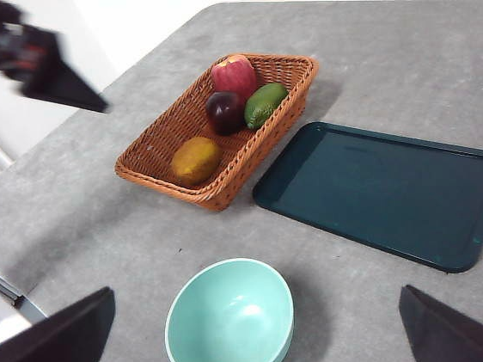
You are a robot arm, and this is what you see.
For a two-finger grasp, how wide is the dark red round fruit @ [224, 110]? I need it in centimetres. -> Best guess: 5.4 centimetres.
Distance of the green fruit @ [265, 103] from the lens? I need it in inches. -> Approximately 21.1 inches.
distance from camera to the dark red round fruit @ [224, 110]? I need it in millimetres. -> I'd estimate 552 millimetres.
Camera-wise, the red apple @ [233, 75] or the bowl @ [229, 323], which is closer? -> Looks like the bowl.
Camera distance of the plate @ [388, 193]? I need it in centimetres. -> I'd estimate 44.4 centimetres.
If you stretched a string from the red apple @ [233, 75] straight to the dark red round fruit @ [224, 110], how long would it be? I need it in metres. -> 0.068 metres
